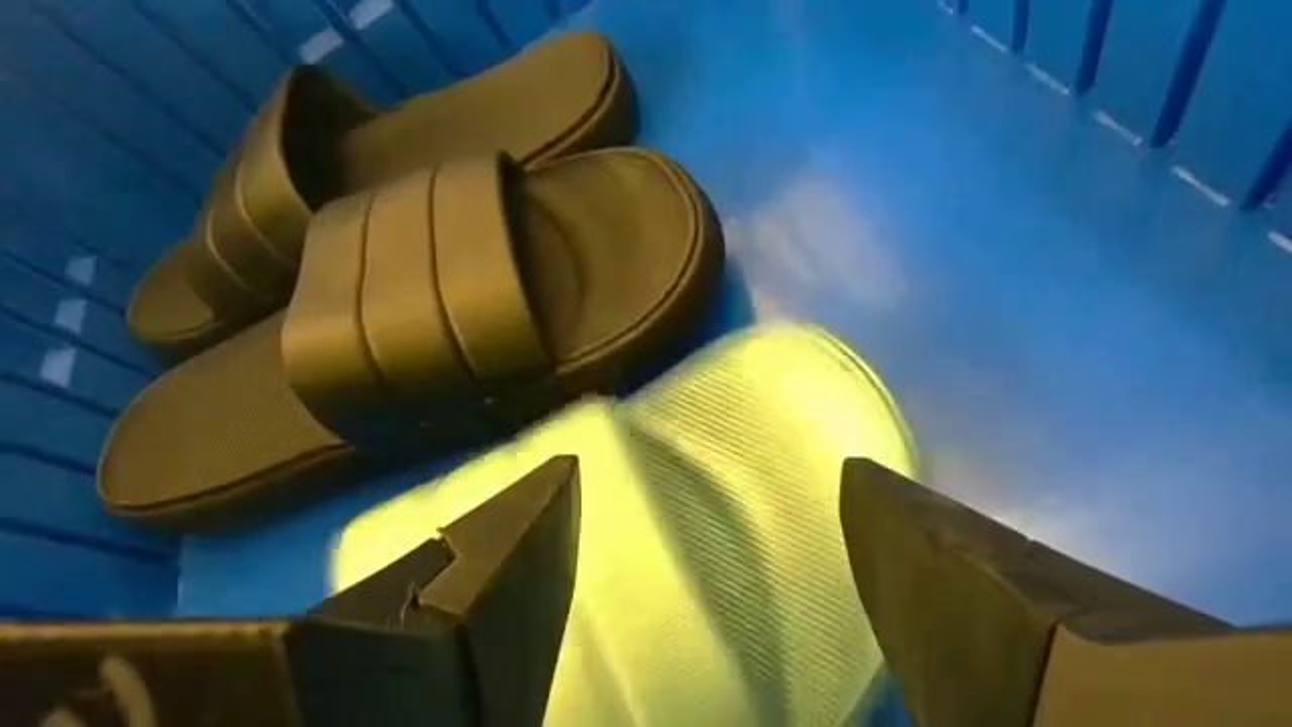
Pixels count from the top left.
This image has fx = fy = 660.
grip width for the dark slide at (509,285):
9 cm
